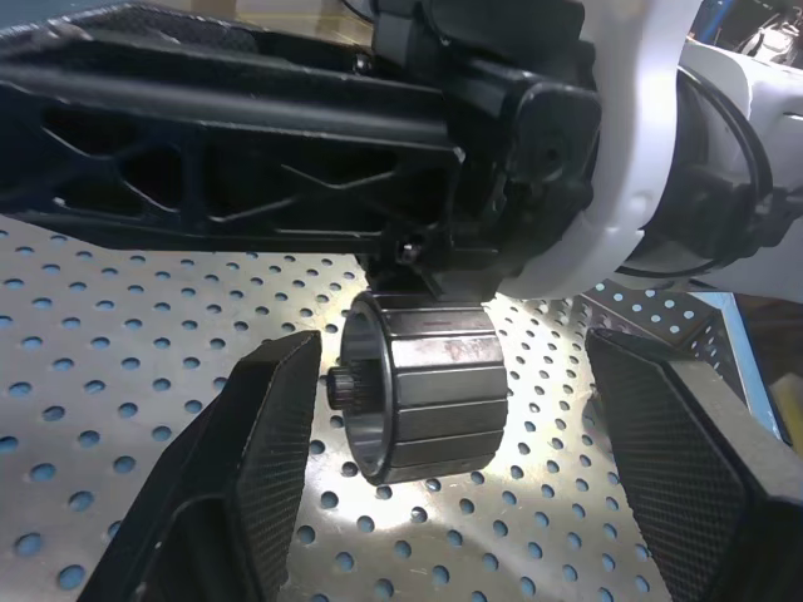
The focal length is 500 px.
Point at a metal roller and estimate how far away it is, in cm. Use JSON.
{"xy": [417, 385], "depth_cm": 8.6}
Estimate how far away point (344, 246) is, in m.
0.08
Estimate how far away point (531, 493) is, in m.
0.20
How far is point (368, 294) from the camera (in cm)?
9.5
